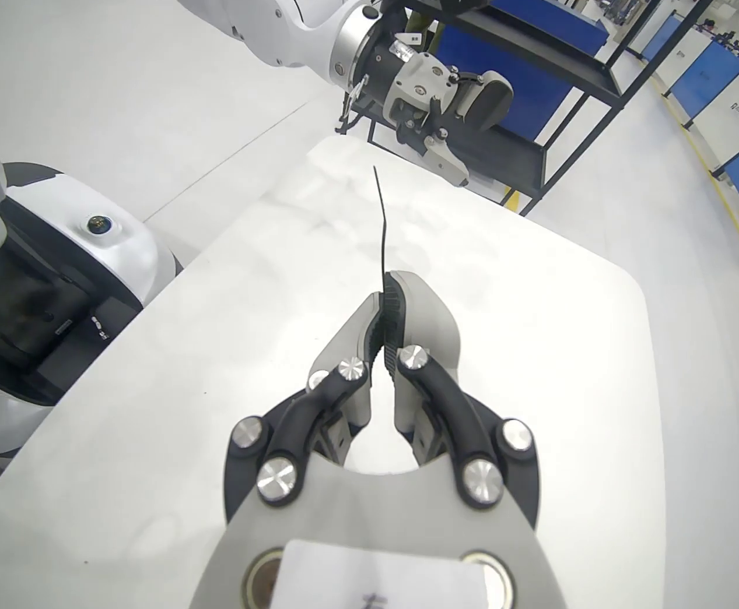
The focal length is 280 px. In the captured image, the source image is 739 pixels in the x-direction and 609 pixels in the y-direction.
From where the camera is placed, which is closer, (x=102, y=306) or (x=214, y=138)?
(x=102, y=306)

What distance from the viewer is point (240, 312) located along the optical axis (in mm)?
278

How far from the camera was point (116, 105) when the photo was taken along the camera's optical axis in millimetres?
1176

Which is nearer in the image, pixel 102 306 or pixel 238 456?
pixel 238 456

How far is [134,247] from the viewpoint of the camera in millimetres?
614

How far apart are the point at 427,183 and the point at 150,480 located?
1.578 ft

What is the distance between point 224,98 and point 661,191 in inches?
132.50

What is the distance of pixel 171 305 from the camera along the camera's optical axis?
0.26 metres

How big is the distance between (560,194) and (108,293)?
2317 mm

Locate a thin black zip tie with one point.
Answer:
(384, 243)

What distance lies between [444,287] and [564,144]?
2.38 m

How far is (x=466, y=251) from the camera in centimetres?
38.7

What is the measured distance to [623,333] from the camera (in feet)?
1.24

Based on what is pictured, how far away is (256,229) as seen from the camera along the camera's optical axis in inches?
12.71

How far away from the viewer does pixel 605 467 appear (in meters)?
0.28

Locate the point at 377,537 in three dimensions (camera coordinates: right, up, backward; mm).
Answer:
(2, -43, -52)

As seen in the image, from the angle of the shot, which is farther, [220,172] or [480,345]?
[220,172]

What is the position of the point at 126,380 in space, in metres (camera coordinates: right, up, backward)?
(-0.206, -0.065, -0.230)
